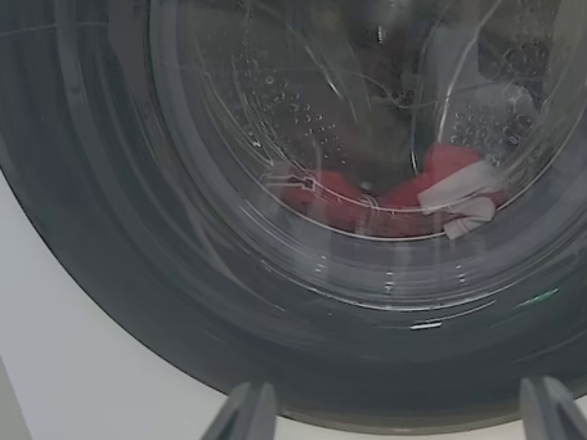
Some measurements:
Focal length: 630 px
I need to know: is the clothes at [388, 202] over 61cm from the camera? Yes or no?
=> No.
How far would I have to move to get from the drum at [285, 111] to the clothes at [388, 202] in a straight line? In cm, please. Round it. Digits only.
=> 10
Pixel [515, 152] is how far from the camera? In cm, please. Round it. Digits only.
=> 45
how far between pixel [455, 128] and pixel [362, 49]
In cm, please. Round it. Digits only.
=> 9
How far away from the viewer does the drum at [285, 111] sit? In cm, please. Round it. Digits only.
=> 45
